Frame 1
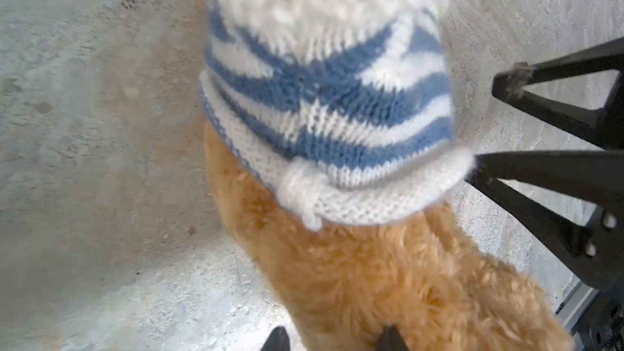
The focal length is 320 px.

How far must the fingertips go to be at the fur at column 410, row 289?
About 0.028 meters.
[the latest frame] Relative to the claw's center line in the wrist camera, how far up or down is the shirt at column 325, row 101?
0.067 meters up.
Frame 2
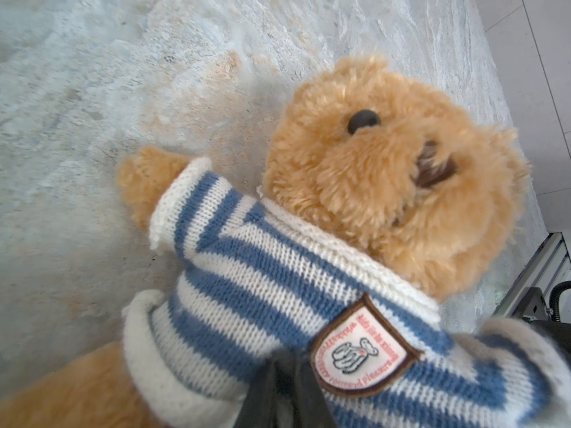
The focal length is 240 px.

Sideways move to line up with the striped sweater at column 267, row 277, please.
0.005 meters left.
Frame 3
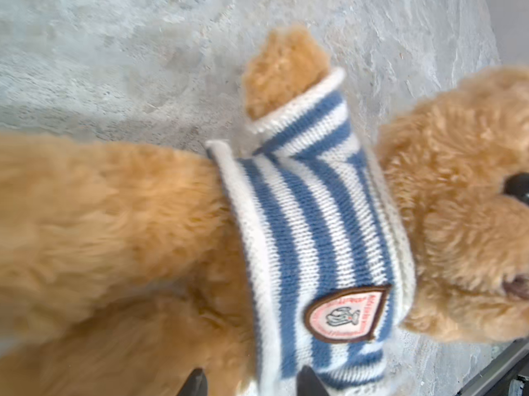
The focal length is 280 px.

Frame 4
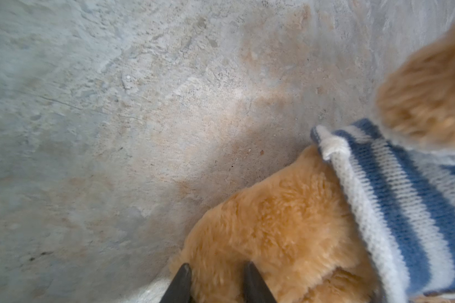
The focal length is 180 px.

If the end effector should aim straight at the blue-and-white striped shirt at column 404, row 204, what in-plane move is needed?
0.083 meters right / 0.038 meters up.
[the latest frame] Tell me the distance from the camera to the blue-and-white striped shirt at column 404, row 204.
About 0.080 meters.
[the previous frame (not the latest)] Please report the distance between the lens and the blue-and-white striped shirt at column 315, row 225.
About 0.117 meters.
